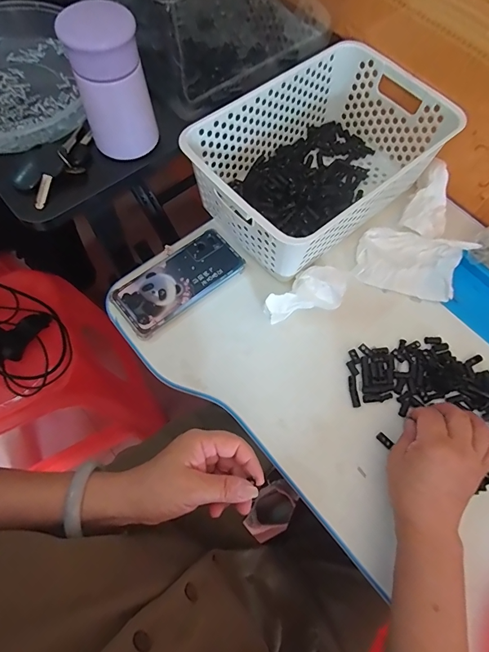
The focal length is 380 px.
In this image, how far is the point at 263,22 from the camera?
0.601 m

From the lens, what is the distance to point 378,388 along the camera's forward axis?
44.0cm

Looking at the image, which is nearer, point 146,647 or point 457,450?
point 146,647

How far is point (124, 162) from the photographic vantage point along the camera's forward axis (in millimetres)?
442

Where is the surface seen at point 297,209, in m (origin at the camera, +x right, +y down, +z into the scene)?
(0.072, -0.160, 0.520)

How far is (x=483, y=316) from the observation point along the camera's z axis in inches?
20.36

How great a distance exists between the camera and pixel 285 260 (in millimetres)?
443

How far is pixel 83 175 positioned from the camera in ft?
1.411

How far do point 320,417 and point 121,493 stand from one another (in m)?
0.228

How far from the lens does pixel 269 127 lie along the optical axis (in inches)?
21.46

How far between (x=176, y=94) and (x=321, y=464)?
0.479m

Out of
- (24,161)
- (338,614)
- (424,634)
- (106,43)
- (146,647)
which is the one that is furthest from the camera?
(338,614)

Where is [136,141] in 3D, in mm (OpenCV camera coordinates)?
(-122, -209, 428)

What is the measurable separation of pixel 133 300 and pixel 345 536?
1.161 ft

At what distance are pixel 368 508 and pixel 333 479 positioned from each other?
0.044 m

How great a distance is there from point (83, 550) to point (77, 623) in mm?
65

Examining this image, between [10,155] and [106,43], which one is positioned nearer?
[106,43]

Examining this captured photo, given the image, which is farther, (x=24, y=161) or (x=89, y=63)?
(x=24, y=161)

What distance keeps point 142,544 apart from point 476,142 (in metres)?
0.612

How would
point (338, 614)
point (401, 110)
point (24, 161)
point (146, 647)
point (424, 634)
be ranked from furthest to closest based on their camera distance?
point (401, 110) > point (338, 614) > point (24, 161) > point (424, 634) > point (146, 647)

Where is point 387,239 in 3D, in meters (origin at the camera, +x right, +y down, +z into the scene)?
(0.200, -0.121, 0.528)

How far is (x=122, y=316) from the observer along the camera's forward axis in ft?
1.550

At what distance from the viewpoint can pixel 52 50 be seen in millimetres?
524
